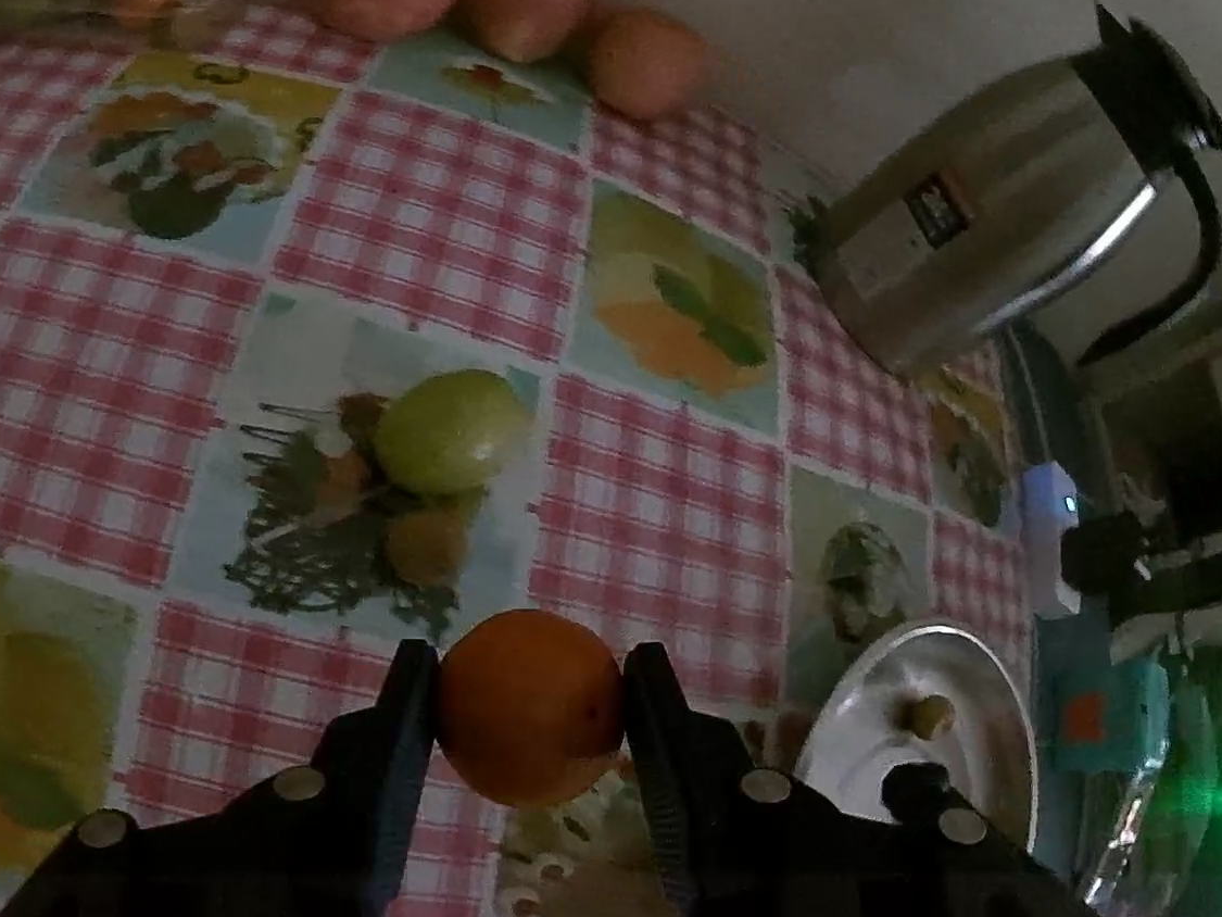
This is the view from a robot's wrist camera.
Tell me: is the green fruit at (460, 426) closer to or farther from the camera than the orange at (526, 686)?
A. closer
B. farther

B

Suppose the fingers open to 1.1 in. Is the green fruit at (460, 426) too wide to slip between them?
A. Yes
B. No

A

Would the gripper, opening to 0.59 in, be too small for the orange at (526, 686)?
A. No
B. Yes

B

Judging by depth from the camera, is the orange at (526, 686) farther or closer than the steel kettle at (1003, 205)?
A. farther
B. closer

B

